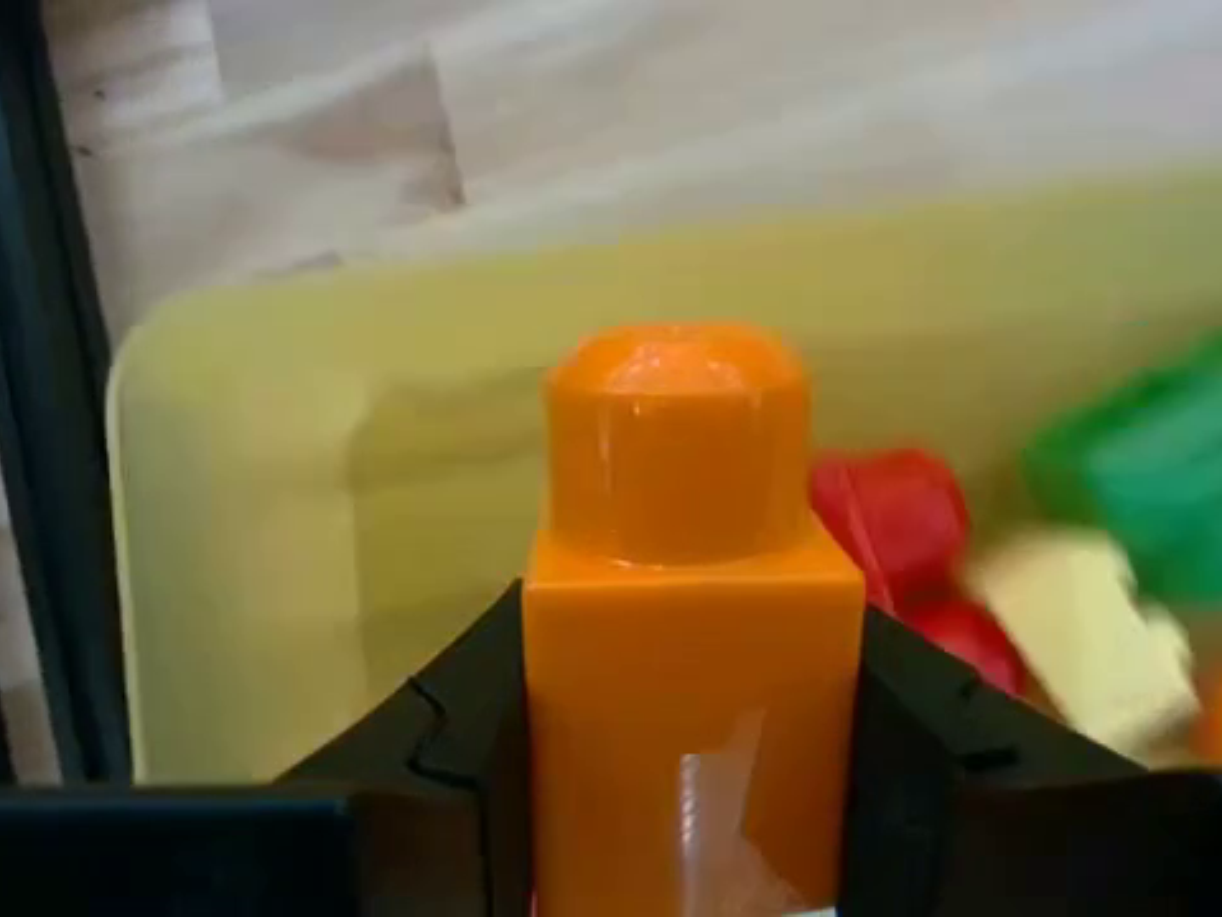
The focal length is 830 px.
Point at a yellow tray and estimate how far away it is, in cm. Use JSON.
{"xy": [327, 434], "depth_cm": 20.3}
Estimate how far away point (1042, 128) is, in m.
0.171
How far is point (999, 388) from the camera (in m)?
0.172
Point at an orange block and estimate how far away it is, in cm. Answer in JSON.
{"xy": [693, 599], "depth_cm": 7.5}
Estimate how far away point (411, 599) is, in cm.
19.8
